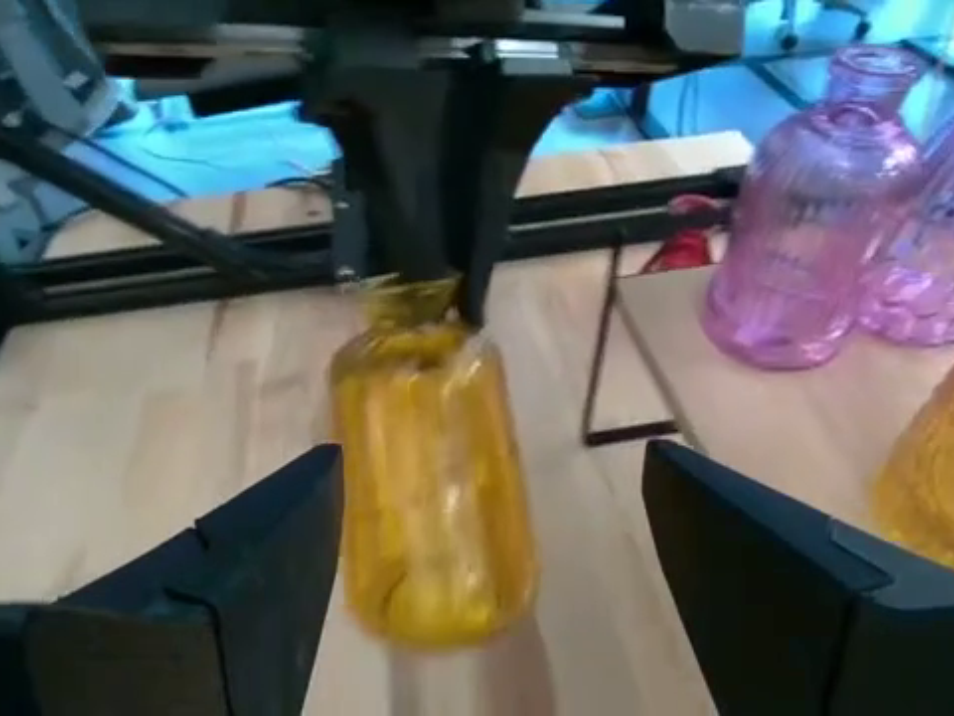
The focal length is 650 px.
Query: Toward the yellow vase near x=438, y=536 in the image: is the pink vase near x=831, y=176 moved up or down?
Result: down
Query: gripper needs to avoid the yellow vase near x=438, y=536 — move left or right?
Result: right
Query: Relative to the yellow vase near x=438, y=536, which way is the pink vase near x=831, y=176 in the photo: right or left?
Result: right
